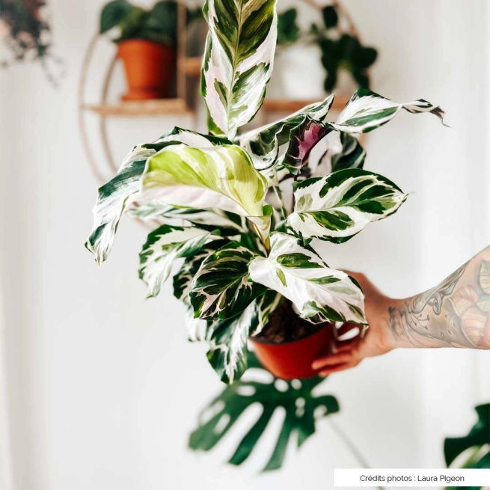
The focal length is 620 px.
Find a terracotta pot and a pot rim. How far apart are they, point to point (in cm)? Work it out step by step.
Terracotta pot: at (295, 353), depth ≈ 93.8 cm
Pot rim: at (289, 342), depth ≈ 91.9 cm
Difference across the image ≈ 2.3 cm
Depth difference = 93.8 - 91.9 = 1.9 cm
Distance = √(difference across the image² + depth difference²) = √(2.3² + 1.9²) = 3.0 cm
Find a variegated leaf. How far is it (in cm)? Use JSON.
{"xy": [129, 187], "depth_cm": 71.1}
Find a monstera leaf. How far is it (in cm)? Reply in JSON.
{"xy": [269, 403], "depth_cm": 117.9}
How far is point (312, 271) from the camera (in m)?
0.723
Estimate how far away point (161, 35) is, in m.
1.137
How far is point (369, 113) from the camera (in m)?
0.702
